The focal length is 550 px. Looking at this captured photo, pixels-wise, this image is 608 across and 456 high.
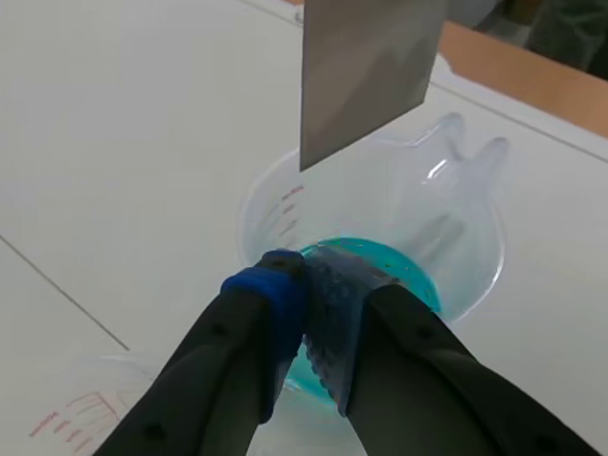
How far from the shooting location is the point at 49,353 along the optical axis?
0.900 ft

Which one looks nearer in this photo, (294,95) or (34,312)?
(34,312)

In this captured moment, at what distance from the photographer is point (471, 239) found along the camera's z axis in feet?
1.02

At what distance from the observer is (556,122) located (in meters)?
0.37

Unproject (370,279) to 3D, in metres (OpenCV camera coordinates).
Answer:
(0.012, 0.009, 0.101)

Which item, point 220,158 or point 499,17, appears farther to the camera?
point 499,17

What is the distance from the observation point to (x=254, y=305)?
0.10m

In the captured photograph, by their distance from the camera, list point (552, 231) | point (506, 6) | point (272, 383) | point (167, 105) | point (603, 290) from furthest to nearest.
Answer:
point (506, 6), point (167, 105), point (552, 231), point (603, 290), point (272, 383)

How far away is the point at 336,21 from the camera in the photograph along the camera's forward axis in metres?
0.12

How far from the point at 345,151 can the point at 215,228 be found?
10.9 cm

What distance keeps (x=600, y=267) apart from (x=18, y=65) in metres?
0.42

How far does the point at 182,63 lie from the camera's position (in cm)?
41.1

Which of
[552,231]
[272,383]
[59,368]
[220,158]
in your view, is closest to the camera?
[272,383]

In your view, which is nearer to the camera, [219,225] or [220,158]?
[219,225]

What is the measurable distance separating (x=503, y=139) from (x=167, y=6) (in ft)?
0.94

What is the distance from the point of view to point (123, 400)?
0.26 meters

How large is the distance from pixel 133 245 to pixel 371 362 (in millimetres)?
249

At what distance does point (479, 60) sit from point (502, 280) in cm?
56.0

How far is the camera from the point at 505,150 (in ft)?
1.16

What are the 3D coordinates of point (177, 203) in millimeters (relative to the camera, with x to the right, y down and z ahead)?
(-77, -15, 332)

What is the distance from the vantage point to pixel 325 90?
0.452 ft

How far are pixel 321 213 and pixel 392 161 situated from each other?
0.04 m

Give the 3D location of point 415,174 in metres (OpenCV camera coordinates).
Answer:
(0.049, -0.024, 0.253)
